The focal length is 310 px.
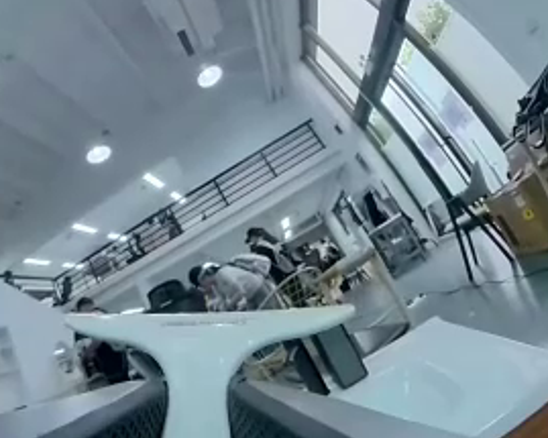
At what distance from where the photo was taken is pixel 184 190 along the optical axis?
23.137ft

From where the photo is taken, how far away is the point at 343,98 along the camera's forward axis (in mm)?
5679

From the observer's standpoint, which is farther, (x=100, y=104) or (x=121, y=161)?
(x=121, y=161)

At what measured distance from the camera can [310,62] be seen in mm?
5947

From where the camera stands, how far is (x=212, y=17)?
461.1 centimetres

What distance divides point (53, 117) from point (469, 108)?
6.70 meters

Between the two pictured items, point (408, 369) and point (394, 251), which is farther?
point (394, 251)

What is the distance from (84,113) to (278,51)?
4.10 meters

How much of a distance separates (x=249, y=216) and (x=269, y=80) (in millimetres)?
2987

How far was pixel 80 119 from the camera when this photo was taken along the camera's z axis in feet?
17.45

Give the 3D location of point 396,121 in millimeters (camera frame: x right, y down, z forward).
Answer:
(1861, -1442, 4523)

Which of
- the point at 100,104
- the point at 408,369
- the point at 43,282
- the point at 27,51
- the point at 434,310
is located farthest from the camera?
the point at 43,282

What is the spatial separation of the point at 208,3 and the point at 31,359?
241.52 inches

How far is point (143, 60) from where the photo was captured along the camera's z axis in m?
5.00

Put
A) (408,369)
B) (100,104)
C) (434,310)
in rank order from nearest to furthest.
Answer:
(408,369) → (434,310) → (100,104)

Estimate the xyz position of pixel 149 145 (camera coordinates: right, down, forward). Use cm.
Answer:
(-289.5, -177.3, 674.4)

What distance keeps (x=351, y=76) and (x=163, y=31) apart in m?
3.29

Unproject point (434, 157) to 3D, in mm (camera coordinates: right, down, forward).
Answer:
(2248, -830, 4166)

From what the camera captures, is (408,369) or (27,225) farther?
(27,225)

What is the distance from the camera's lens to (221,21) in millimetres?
4822

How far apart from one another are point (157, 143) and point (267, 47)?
3326 mm

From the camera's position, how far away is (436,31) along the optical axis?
9.325 ft

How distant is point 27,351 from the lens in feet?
10.40
